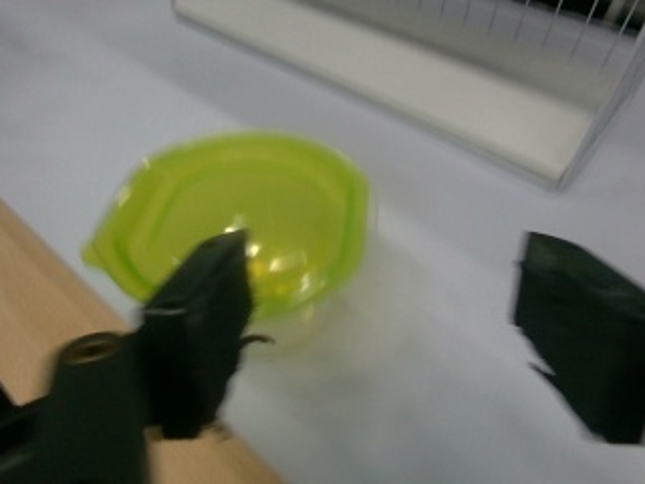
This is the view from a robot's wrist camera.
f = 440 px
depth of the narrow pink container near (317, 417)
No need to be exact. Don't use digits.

not visible

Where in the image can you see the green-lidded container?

(246, 216)

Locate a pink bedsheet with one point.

pink bedsheet not found

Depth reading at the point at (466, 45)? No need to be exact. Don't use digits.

fifteen inches

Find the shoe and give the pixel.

not visible

